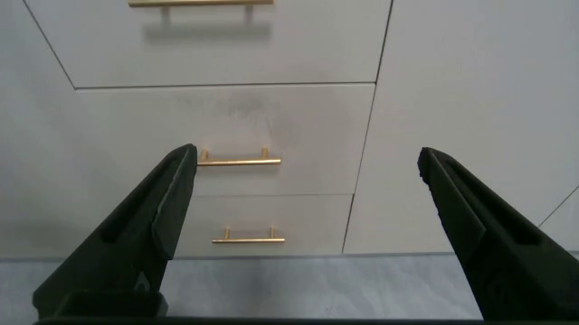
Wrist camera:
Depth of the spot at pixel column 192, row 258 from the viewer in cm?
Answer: 80.9 centimeters
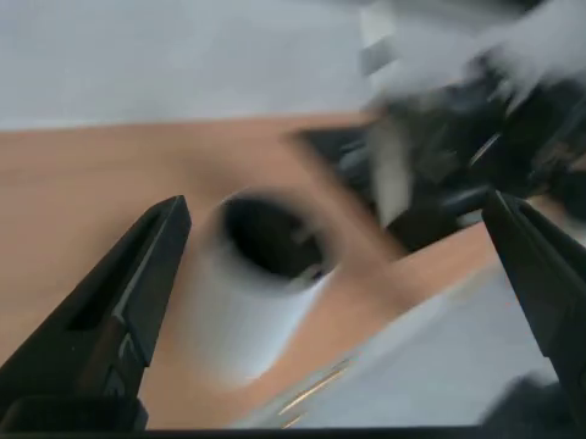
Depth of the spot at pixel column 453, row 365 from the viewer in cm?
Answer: 159.1 centimeters
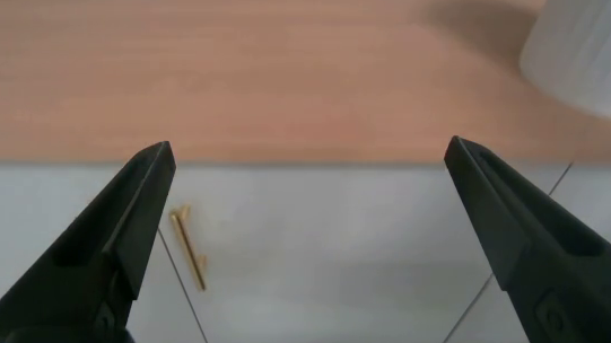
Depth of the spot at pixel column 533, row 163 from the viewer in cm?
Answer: 29.8 centimeters
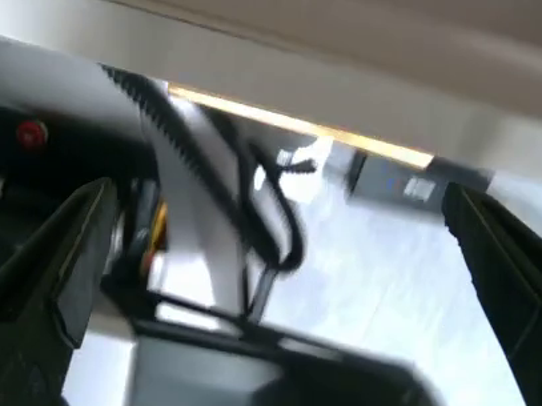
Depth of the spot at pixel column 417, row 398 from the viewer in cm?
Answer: 30.9 centimeters
